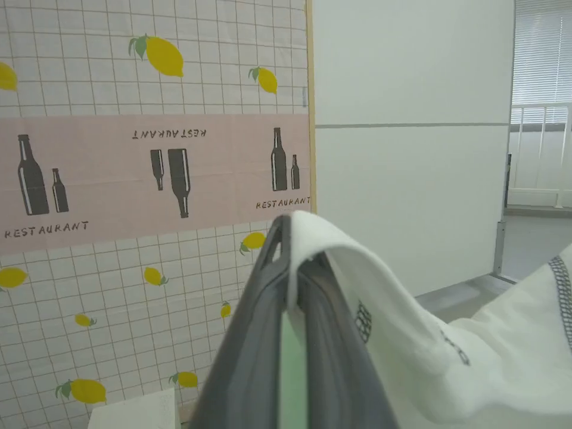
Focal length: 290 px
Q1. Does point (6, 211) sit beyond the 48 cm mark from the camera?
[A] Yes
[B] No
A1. [A] Yes

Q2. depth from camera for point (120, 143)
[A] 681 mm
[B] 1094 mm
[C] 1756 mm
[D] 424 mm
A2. [A] 681 mm

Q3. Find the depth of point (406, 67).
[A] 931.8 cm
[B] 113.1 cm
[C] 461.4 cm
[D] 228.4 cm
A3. [B] 113.1 cm

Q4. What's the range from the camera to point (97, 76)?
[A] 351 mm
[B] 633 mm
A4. [B] 633 mm

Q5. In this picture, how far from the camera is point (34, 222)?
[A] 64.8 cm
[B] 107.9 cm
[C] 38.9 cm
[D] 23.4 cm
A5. [A] 64.8 cm

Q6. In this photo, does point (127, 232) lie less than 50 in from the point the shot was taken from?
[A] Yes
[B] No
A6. [A] Yes

